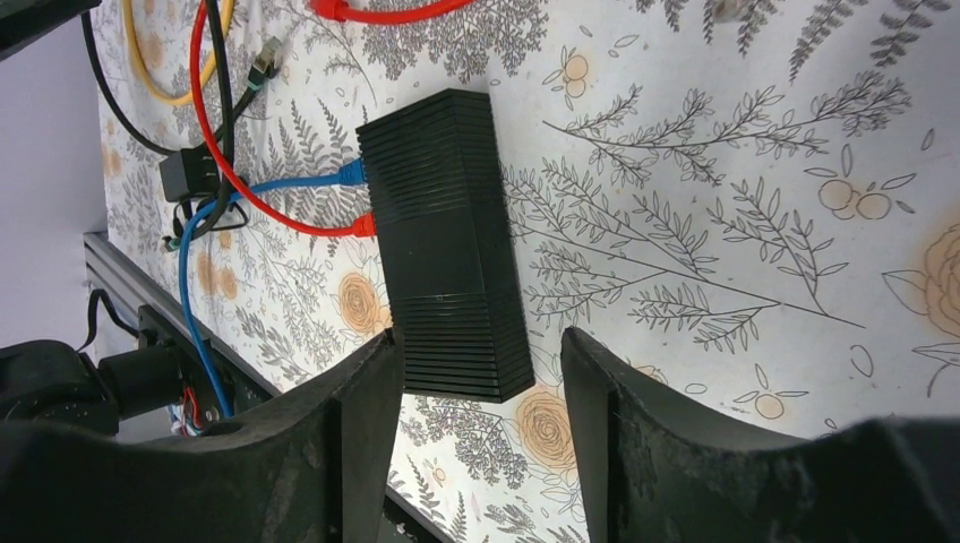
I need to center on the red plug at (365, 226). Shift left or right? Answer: Left.
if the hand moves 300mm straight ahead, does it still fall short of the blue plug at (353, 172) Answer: No.
